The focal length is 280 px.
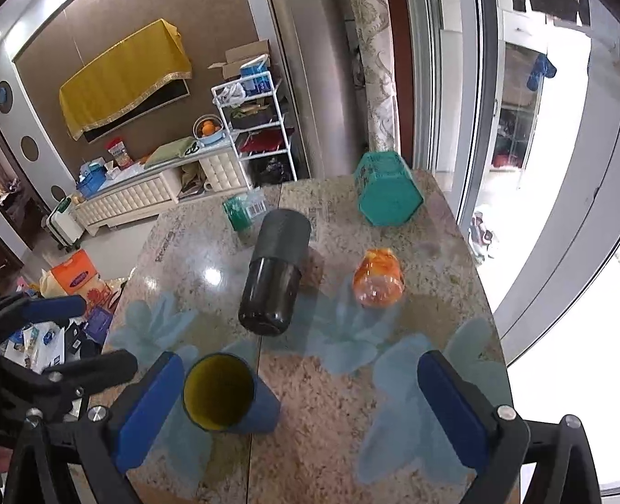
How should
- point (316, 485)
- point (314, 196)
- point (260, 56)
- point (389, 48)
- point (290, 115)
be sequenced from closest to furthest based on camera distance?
point (316, 485), point (314, 196), point (389, 48), point (260, 56), point (290, 115)

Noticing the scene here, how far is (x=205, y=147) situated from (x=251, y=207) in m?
1.428

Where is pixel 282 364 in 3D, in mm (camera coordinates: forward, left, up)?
(336, 34, -143)

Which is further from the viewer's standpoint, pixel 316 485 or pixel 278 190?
pixel 278 190

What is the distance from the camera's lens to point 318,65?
1.161m

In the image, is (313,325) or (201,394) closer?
(201,394)

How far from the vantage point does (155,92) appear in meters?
1.480

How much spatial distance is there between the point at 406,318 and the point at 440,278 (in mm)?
88

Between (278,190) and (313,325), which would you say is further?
(278,190)

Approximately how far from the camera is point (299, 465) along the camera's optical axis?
0.805 feet

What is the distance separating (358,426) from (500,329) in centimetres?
67.6

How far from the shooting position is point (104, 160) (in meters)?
1.838

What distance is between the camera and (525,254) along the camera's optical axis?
47.29 inches

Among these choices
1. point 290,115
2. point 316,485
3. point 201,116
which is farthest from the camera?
point 201,116

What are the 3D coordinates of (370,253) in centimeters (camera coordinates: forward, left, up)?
(35.8, -7.8, -0.1)

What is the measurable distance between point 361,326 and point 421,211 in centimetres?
25.0

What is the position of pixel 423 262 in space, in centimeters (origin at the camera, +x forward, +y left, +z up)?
(40.2, -17.3, -1.3)

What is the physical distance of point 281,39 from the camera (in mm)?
1112

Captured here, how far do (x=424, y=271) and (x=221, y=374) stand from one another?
0.310m

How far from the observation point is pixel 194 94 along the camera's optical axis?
1.552 m

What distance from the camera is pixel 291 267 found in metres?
0.363

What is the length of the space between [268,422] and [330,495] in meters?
0.113

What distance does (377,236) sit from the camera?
0.452 meters
